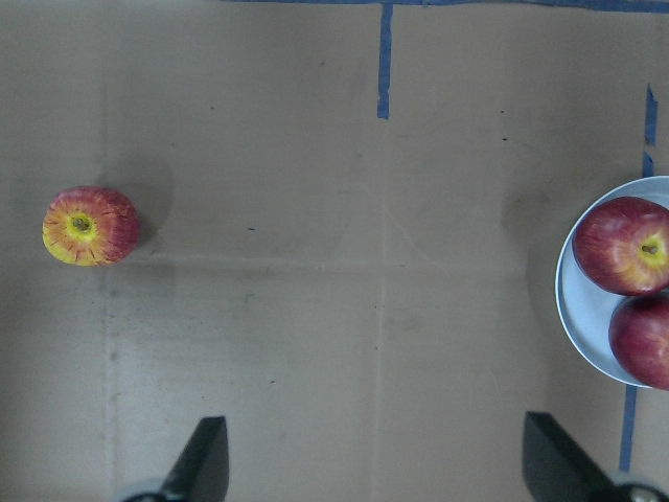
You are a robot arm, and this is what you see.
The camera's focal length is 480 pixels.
please estimate depth for the darker red apple at (x=640, y=323)
a: 24.5 centimetres
b: 10.0 centimetres
c: 38.3 centimetres
d: 15.7 centimetres
c
Align with the darker red apple at (x=640, y=323): left or right?
a: left
b: right
b
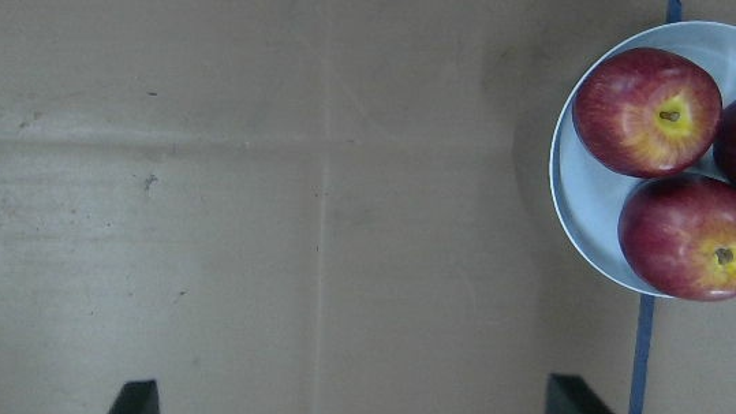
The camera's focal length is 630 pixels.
please estimate depth for the apple at (x=646, y=109)
a: 111.2 centimetres
b: 20.3 centimetres
c: 35.8 centimetres
d: 63.1 centimetres
c
Align with the apple at (x=646, y=109): left or right?
a: right
b: left
a
